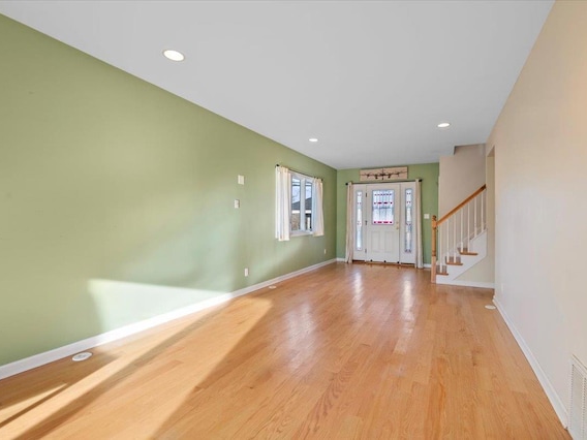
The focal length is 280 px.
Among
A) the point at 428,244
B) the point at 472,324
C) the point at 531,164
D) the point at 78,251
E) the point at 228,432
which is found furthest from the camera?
the point at 428,244

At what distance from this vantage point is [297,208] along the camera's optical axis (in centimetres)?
612

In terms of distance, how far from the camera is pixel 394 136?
15.4 ft

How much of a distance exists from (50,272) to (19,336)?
1.57ft

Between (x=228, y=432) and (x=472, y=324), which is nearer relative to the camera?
(x=228, y=432)

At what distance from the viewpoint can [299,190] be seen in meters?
6.14

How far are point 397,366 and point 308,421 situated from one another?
926mm

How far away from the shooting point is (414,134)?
453 cm

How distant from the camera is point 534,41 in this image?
2091mm

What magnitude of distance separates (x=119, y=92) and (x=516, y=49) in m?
3.55

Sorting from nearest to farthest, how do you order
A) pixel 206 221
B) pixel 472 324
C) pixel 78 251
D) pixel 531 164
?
pixel 531 164, pixel 78 251, pixel 472 324, pixel 206 221

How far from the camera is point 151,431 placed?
1561 millimetres

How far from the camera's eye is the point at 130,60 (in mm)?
2634

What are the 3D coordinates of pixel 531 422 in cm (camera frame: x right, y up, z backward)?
(134, -114, -150)

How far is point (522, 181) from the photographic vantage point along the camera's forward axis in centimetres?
238

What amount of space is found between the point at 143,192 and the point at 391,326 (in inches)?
117

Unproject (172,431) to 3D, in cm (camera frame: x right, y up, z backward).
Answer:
(-65, -114, -156)

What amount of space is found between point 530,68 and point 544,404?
8.17 feet

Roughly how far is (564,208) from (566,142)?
1.23ft

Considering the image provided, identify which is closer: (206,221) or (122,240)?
(122,240)

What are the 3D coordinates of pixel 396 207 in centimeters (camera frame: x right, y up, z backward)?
(266, 33, -706)

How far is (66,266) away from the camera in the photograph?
7.97ft

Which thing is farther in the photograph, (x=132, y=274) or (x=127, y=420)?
(x=132, y=274)
